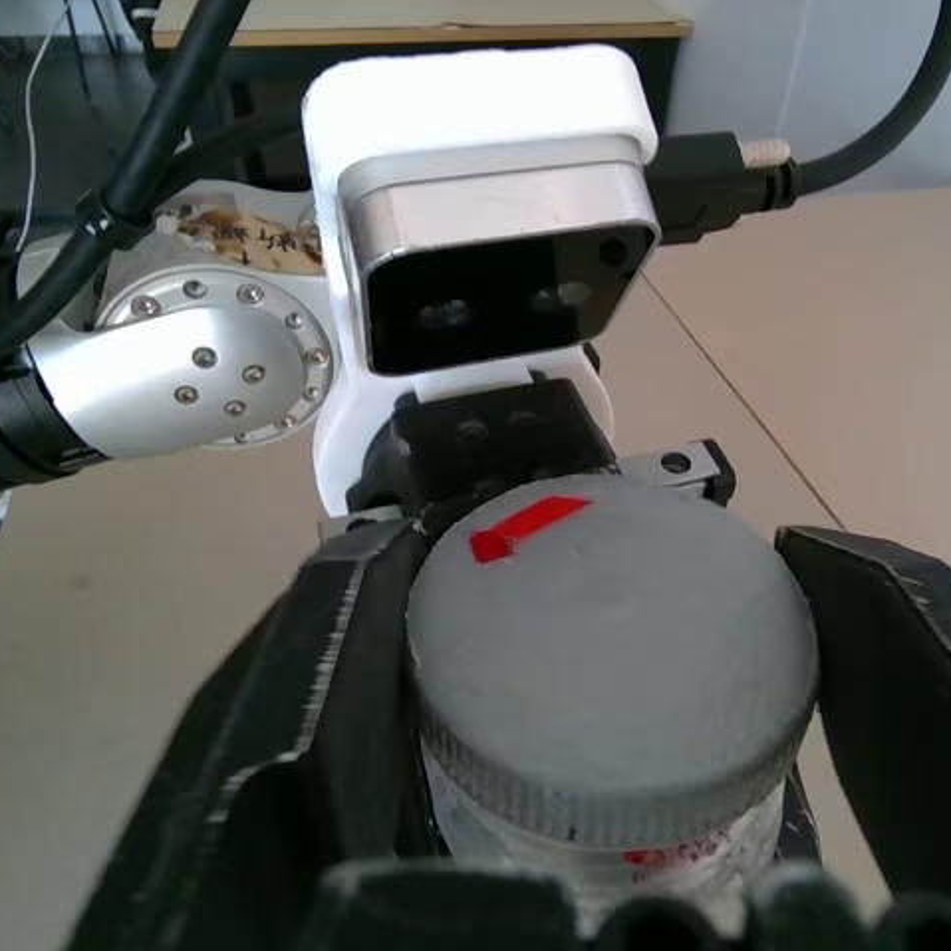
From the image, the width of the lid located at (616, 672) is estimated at 1.7 inches.
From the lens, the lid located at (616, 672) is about 3.3 inches away.
